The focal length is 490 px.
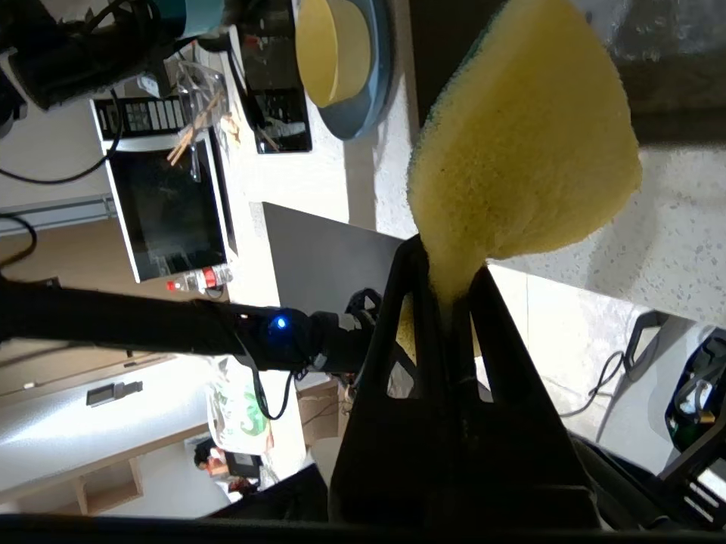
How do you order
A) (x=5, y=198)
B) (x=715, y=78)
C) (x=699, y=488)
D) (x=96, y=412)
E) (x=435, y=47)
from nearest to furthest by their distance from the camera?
1. (x=715, y=78)
2. (x=435, y=47)
3. (x=699, y=488)
4. (x=5, y=198)
5. (x=96, y=412)

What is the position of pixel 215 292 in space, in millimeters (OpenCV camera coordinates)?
(-498, 68, 1679)

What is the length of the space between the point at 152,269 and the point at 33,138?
0.589 m

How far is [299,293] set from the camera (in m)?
1.351

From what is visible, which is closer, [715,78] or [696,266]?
[696,266]

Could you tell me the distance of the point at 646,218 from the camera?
289mm

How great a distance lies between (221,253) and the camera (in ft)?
5.024

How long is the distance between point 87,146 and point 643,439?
5.890ft

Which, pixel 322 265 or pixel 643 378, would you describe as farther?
pixel 322 265

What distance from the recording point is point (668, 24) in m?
0.438

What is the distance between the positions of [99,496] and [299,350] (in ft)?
17.386

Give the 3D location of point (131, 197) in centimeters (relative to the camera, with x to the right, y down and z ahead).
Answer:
(-61.0, -19.7, 132.0)

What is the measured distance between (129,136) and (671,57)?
3.970 feet

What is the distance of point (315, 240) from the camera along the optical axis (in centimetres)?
135.0

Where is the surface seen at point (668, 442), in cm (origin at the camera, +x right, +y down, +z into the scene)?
(64.0, 35.7, 98.2)

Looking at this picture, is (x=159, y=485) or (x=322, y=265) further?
(x=159, y=485)

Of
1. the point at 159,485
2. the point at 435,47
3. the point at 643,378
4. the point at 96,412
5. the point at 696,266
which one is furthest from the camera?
the point at 159,485

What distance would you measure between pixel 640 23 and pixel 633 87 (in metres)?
0.059

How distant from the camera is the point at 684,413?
944 millimetres

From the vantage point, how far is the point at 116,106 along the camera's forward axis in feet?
4.069

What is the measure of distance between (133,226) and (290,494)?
47.35 inches

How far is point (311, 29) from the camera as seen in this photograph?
0.550 metres

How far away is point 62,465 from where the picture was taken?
299.7 centimetres
